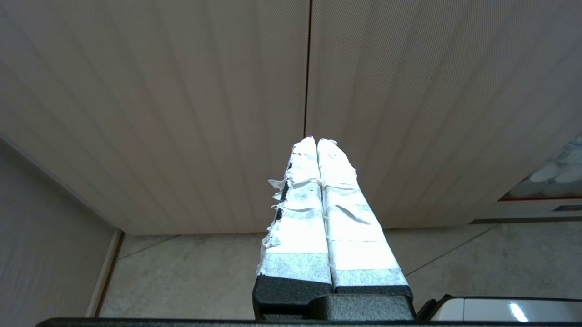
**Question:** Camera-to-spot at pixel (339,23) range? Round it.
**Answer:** Seen from the camera, the spot at pixel (339,23) lies at a depth of 11 inches.

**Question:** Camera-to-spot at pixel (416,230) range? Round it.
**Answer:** Seen from the camera, the spot at pixel (416,230) lies at a depth of 32 inches.

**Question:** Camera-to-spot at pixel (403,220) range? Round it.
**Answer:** Seen from the camera, the spot at pixel (403,220) lies at a depth of 28 inches.

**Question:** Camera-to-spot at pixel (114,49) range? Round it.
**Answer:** Seen from the camera, the spot at pixel (114,49) lies at a depth of 12 inches.

